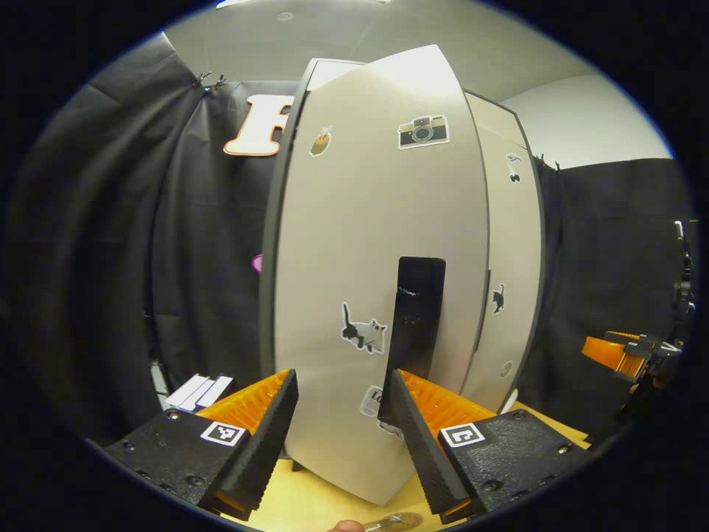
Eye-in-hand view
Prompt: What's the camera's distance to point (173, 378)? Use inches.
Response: ~20.2in

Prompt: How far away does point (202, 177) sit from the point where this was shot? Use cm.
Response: ~55.2cm

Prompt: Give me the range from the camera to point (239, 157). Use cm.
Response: ~57.5cm

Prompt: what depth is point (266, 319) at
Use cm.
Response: ~29.5cm

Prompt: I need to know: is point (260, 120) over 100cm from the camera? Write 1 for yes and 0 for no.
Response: 0

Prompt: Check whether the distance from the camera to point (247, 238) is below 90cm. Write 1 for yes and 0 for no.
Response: 1

